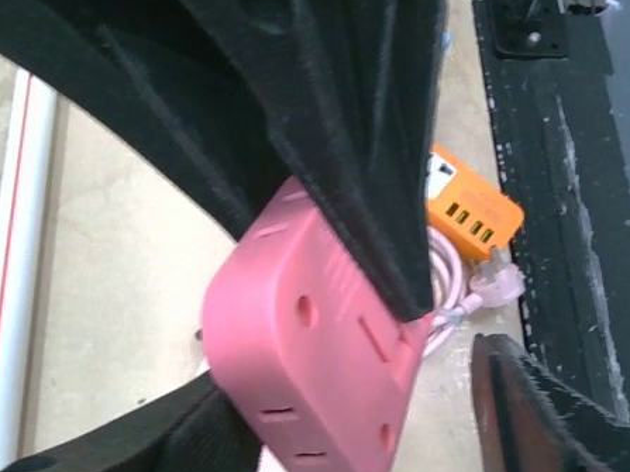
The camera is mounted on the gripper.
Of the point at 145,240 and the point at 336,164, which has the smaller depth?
point at 336,164
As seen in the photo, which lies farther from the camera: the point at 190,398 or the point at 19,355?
point at 19,355
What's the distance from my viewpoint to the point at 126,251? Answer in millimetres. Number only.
439
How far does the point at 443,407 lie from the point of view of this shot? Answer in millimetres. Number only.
409
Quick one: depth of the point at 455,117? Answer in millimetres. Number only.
498
